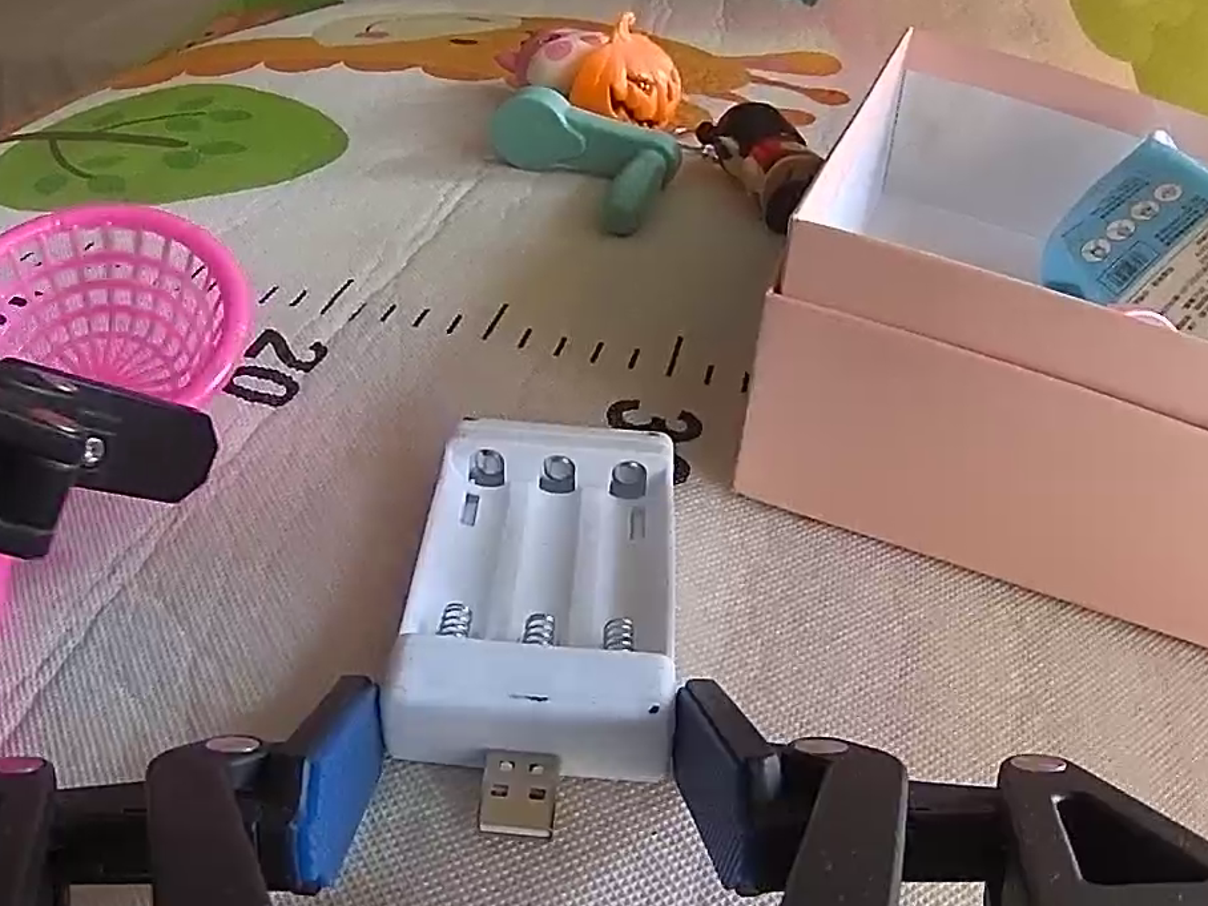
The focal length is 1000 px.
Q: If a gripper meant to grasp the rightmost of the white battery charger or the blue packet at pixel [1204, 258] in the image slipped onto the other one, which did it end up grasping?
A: The white battery charger
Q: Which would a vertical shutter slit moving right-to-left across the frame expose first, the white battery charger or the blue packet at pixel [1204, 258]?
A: The blue packet
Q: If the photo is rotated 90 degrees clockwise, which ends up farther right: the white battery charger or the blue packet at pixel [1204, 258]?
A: The blue packet
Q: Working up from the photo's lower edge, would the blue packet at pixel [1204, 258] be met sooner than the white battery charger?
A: No
